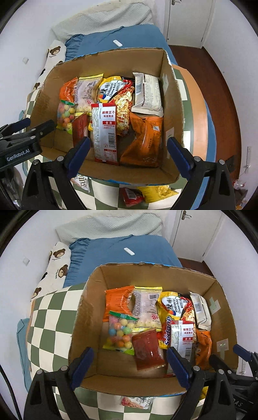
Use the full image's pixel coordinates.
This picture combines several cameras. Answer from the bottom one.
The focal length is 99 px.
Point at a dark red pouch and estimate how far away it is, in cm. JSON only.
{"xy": [147, 352], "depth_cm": 19.8}
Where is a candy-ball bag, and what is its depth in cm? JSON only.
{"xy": [119, 333], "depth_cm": 20.6}
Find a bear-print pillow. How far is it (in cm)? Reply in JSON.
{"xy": [56, 265], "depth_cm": 70.2}
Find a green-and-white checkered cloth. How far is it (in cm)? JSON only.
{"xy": [48, 313], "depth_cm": 26.5}
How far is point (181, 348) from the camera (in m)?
0.182
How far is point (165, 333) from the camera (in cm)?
20.6
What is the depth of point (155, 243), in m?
0.872
